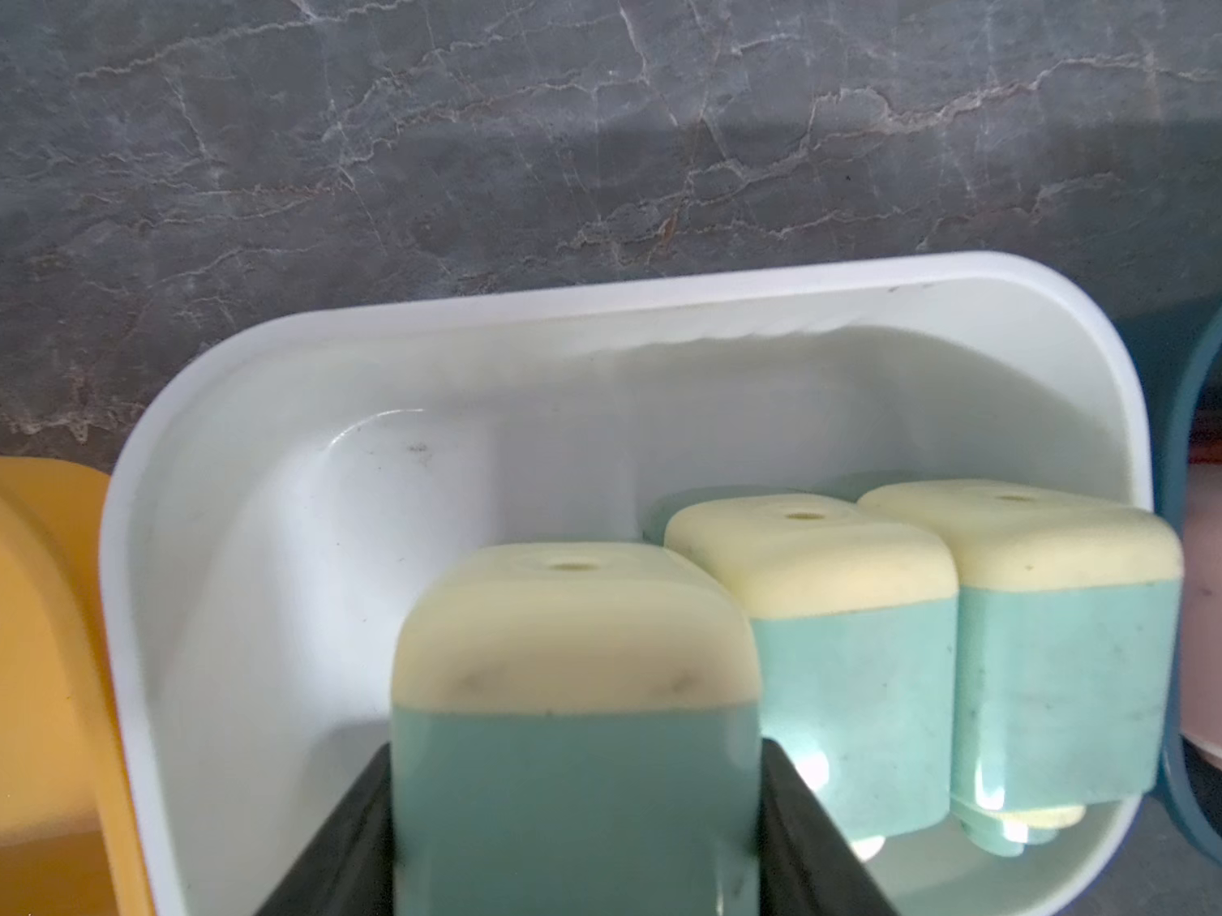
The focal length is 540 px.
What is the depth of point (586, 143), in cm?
17.9
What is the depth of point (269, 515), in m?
0.163
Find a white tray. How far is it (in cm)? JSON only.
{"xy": [364, 440], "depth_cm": 17.3}
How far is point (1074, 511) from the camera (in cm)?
12.3
